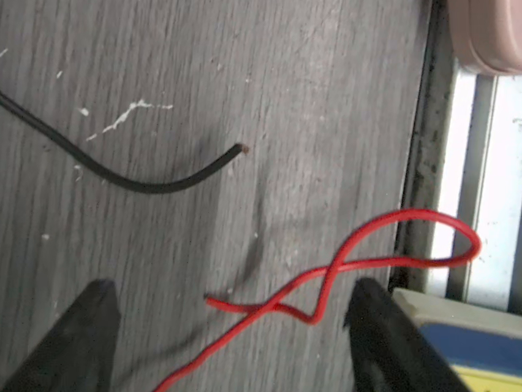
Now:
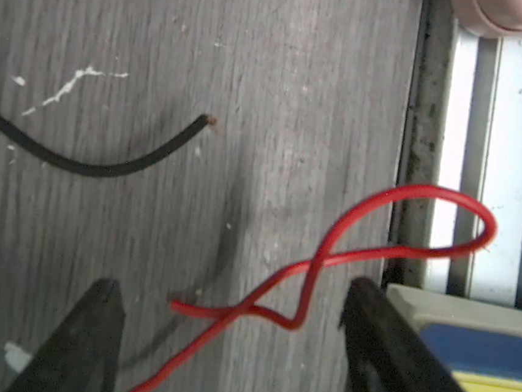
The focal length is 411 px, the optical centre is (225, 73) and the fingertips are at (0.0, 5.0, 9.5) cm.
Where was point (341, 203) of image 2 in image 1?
[353, 217]
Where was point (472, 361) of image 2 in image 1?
[466, 356]
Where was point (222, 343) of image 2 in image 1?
[249, 335]
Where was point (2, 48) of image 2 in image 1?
[70, 85]
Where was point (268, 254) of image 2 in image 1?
[289, 259]
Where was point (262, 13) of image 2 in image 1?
[286, 54]
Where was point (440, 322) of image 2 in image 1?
[439, 322]
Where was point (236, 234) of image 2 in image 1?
[262, 242]
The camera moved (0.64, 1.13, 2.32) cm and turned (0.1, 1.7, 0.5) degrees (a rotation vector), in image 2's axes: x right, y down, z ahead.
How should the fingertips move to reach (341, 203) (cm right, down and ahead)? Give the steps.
In image 1: (353, 217)
Lens distortion: small, but non-square pixels can throw off triangulation
Estimated depth ≈ 14.1 cm
Right of the camera ≈ 4.0 cm
Down from the camera ≈ 4.2 cm
Offset = (right, down, depth) - fingertips = (4.0, 4.2, 14.1) - (0.0, 5.0, 9.5) = (4.0, -0.8, 4.6) cm
If I closed now, would that point be between the fingertips? no
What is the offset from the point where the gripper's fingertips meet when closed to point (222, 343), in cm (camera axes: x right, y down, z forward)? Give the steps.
In image 1: (249, 335)
Lens distortion: small
Without the rotation = (249, 335) rotated by (-0.1, -1.7, -0.5) degrees = (239, 335)
Shift in x = 239 - 222 = 17 px
Pixels from centre = 239 - 225 = 14 px
Depth = (focal length × move right - pixels from centre × move ahead) / shift = (411 × 0.64 - 14 × 2.32) / 17 = (263.04 - 32.48) / 17 = 230.56 / 17 = 13.6 cm
Right of the camera ≈ -0.1 cm
Down from the camera ≈ 8.4 cm
Offset = (right, down, depth) - fingertips = (-0.1, 8.4, 13.6) - (0.0, 5.0, 9.5) = (-0.1, 3.4, 4.1) cm
If I closed now, would that point be between the fingertips? no
